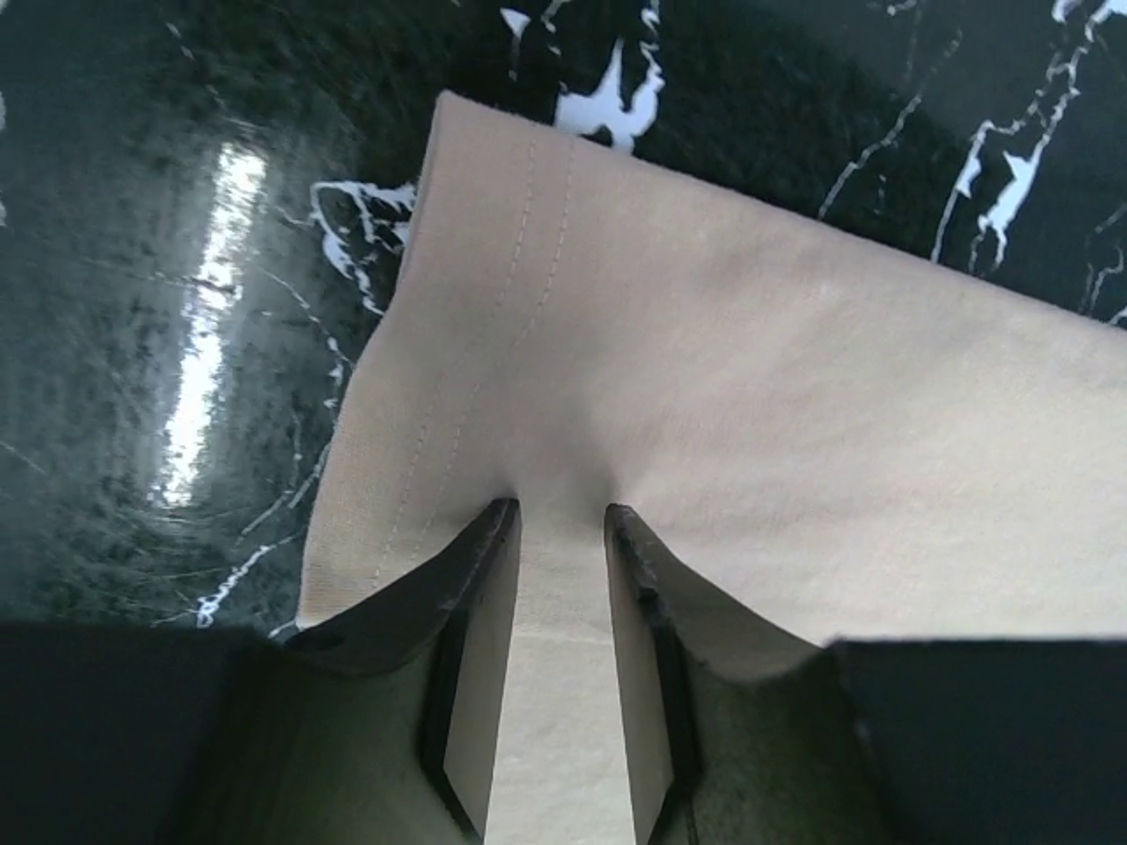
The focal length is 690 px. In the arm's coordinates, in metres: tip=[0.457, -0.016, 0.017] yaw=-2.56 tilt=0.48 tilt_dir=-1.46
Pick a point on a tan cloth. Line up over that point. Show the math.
Tan cloth: pixel (874, 439)
Going straight down, the gripper lands at: (553, 508)
Offset right in the image ≈ 0.076 m
Offset up in the image ≈ 0.011 m
Image right, in the arm's axes = (cos(yaw), sin(yaw)) = (cos(-2.56), sin(-2.56)) = (-0.836, -0.549)
Image up, in the arm's axes = (-sin(yaw), cos(yaw)) = (0.549, -0.836)
Move = offset right × image right + offset up × image up = 0.076 × (-0.836, -0.549) + 0.011 × (0.549, -0.836) = (-0.057, -0.051) m
Target = tip + move = (0.457, -0.016) + (-0.057, -0.051) = (0.400, -0.067) m
Distance to move = √((-0.057)² + (-0.051)²) = 0.076 m
Lined up before moving (within 0.02 m)? 0.076 ≥ 0.02, so no
